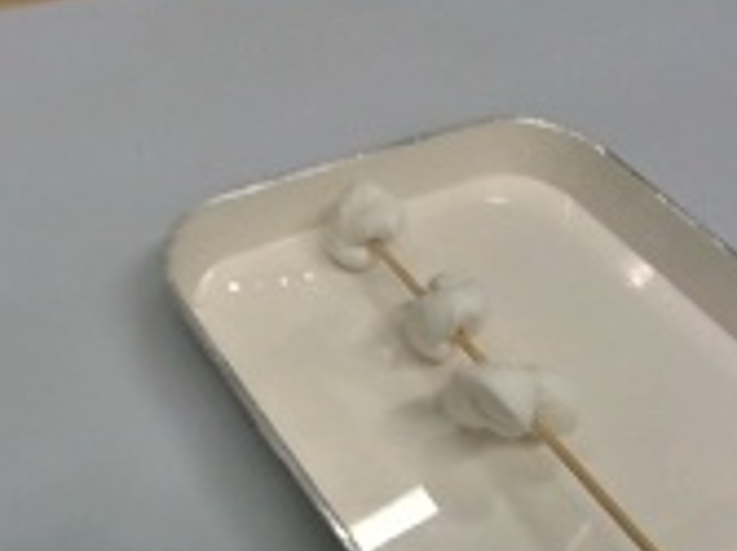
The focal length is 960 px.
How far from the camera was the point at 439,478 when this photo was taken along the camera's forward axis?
0.225 metres

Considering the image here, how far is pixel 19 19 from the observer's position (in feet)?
1.097

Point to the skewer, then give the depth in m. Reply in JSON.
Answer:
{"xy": [646, 539], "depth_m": 0.204}

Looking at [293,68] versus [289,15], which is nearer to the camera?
[293,68]

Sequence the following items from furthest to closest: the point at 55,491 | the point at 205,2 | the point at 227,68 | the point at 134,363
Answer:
the point at 205,2
the point at 227,68
the point at 134,363
the point at 55,491

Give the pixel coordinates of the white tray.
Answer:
(240, 368)

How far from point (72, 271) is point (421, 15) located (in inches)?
7.66

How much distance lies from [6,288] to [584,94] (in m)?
0.223

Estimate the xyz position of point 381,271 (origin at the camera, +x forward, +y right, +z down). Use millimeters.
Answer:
(272, 3, -1)

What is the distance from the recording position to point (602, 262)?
0.292 meters

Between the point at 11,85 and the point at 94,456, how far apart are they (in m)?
0.149

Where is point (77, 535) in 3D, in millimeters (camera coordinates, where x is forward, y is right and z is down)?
(199, -62, 55)

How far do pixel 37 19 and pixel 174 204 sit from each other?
11.1cm

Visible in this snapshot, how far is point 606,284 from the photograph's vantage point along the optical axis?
0.935ft

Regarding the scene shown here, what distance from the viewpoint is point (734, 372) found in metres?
0.269

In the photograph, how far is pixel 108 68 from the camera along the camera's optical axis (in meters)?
0.322

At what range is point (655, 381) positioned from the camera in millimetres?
261

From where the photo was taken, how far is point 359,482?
8.68 inches

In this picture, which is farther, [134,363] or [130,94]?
[130,94]
